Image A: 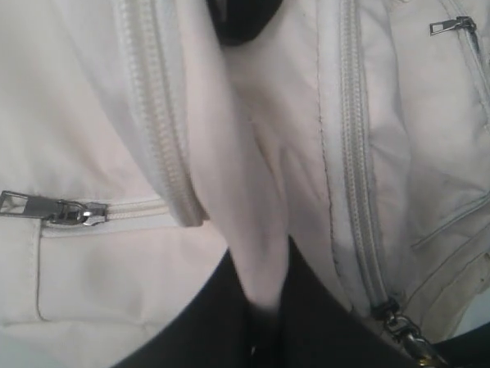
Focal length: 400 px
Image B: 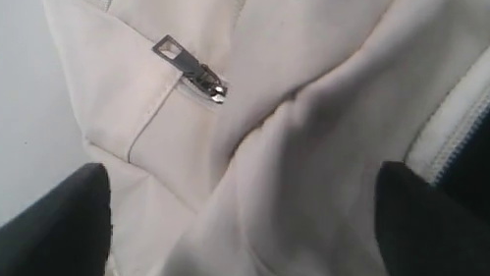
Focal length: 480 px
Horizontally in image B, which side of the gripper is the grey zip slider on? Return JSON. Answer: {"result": "left"}
